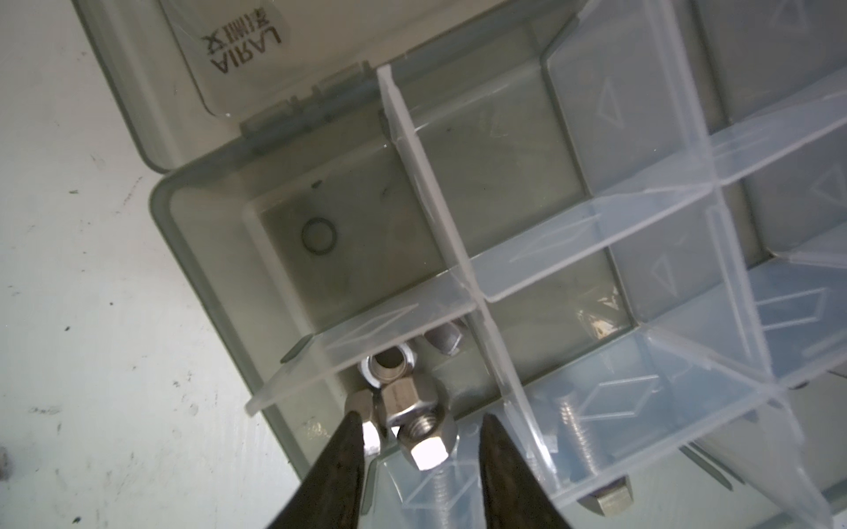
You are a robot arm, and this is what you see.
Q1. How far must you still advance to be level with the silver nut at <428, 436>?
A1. 0.6 inches ahead.

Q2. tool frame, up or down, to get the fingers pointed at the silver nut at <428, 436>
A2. Move the gripper down.

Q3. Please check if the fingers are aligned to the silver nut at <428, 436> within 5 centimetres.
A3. yes

